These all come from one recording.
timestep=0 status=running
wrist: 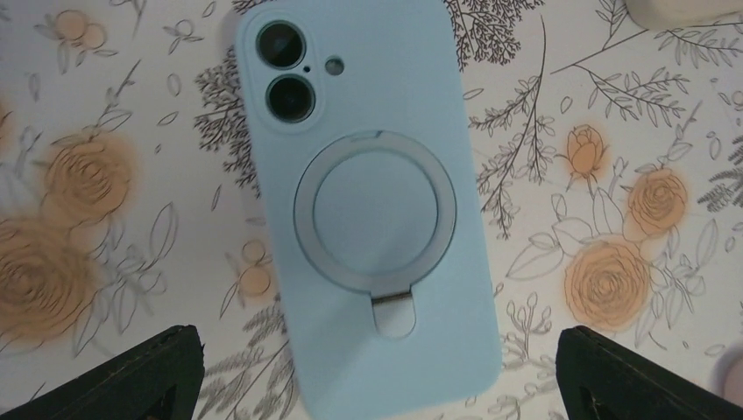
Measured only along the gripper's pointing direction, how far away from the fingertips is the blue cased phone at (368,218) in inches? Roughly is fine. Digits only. 2
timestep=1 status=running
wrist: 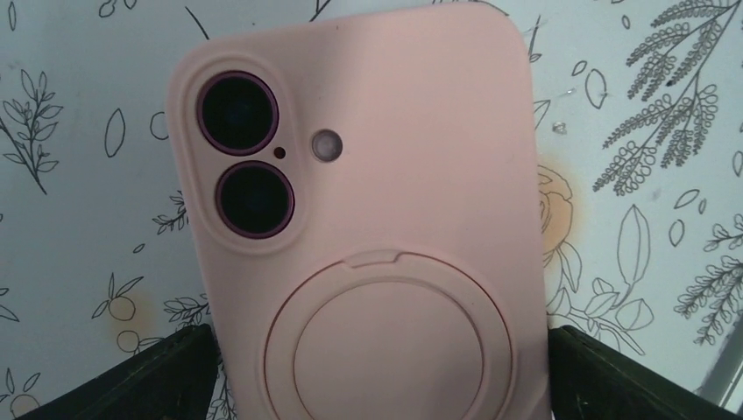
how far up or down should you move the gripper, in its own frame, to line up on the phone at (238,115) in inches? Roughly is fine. 2 up
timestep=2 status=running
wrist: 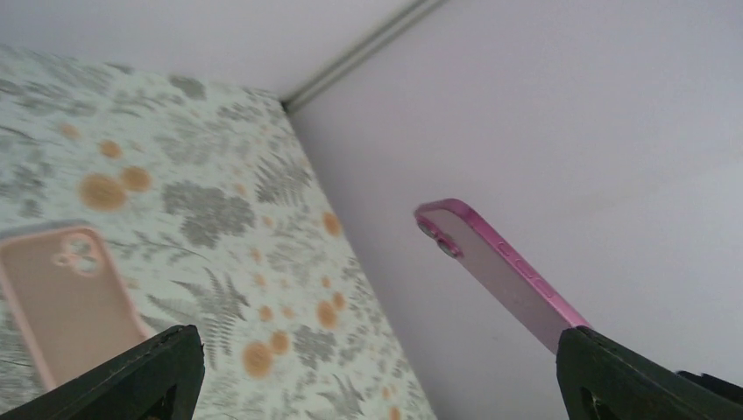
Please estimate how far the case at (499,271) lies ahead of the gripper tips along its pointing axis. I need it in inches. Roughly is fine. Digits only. 4
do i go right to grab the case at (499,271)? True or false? true
